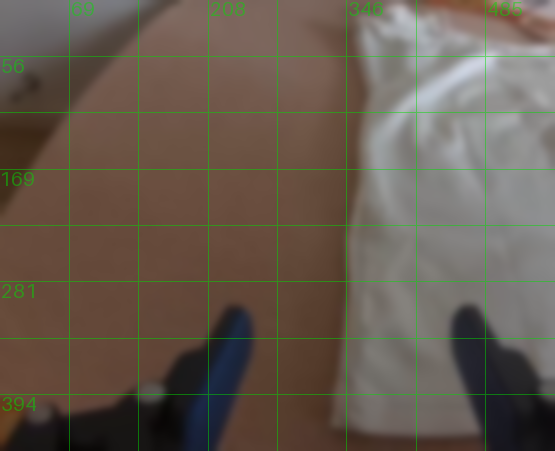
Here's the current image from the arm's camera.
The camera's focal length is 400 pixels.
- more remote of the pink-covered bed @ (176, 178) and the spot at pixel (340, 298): the pink-covered bed @ (176, 178)
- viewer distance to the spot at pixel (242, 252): 21.8 centimetres
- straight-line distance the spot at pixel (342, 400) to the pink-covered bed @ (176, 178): 16.9 centimetres
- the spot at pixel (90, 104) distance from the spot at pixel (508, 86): 37.9 centimetres
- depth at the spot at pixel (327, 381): 17.3 centimetres
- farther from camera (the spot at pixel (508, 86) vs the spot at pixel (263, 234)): the spot at pixel (508, 86)
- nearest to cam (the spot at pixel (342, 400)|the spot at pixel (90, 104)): the spot at pixel (342, 400)
